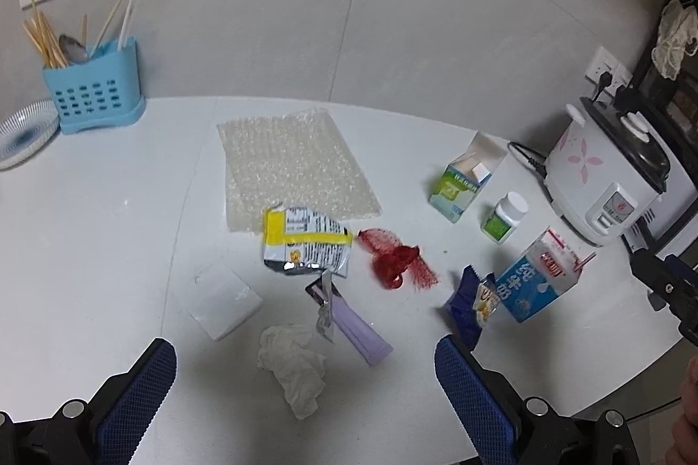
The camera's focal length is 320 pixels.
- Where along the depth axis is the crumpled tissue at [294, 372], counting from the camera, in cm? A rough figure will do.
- It's 27 centimetres away.
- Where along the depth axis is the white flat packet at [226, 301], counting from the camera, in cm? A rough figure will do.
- It's 30 centimetres away.
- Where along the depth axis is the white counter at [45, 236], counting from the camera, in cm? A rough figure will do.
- It's 31 centimetres away.
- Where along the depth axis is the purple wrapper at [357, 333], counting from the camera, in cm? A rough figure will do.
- It's 30 centimetres away.
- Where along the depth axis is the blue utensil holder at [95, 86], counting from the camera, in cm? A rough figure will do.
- It's 36 centimetres away.
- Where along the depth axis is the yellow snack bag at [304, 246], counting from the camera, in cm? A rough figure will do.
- It's 32 centimetres away.
